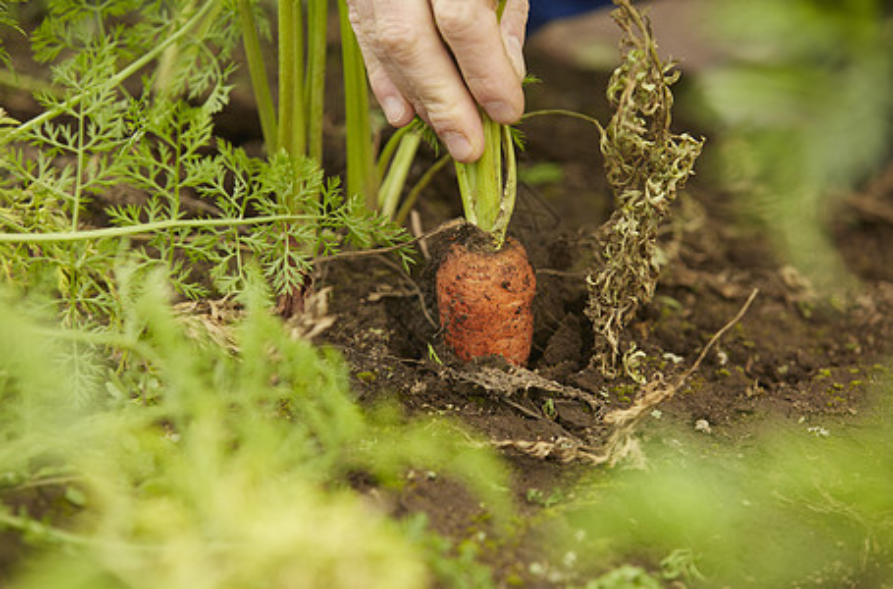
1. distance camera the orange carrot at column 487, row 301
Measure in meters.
0.461
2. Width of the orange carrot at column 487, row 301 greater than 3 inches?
No.
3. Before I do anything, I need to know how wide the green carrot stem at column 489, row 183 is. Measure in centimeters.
2.0
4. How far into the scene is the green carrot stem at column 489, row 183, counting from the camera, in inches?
18.1
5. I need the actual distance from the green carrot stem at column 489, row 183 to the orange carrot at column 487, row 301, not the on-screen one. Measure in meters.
0.043
